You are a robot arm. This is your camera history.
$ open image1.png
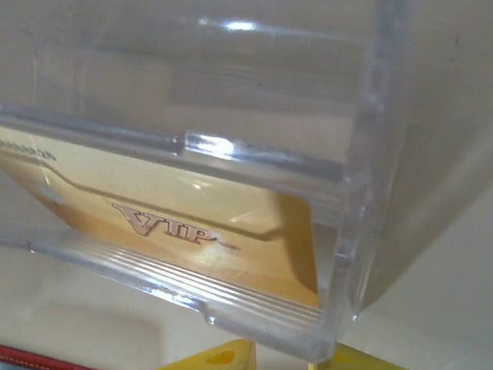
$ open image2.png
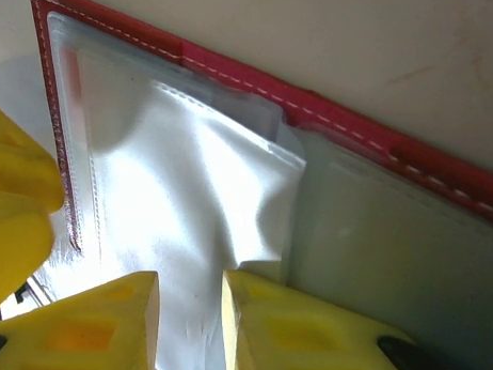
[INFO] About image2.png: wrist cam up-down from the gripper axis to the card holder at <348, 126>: Up: 4.7 cm
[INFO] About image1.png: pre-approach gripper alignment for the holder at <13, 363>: Left: 11.7 cm, down: 5.4 cm
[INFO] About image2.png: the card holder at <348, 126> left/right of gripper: Right
